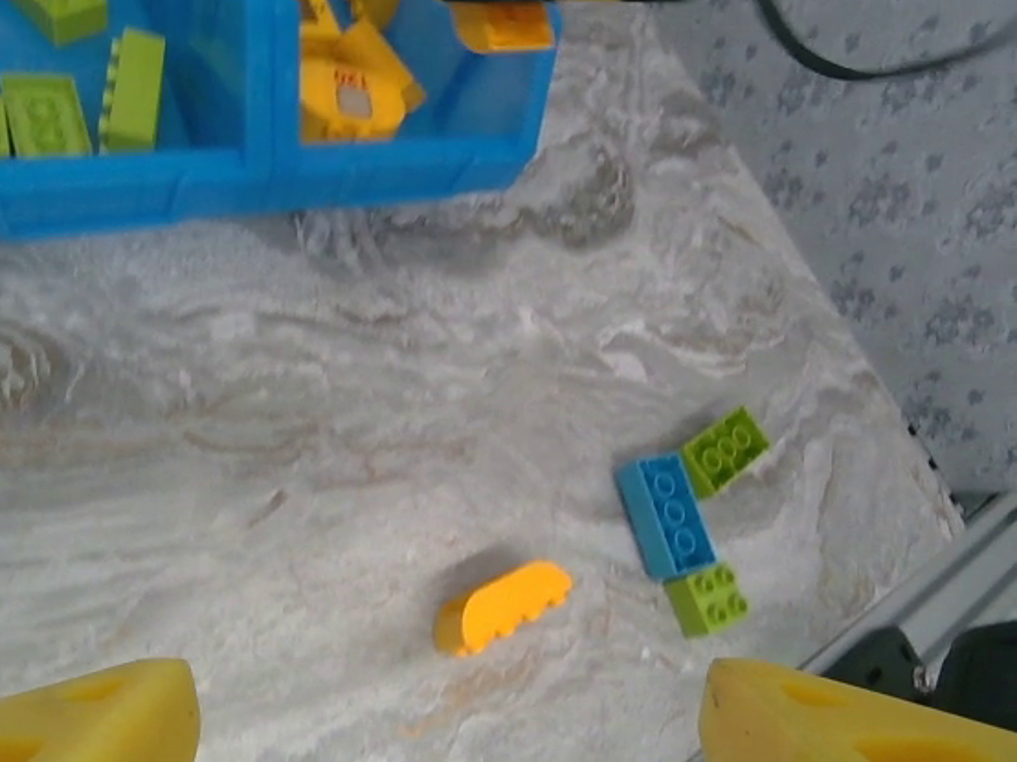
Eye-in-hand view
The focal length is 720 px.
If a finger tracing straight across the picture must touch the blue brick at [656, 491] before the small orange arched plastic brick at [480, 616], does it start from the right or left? right
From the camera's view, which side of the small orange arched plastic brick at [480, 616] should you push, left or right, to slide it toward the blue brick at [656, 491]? left
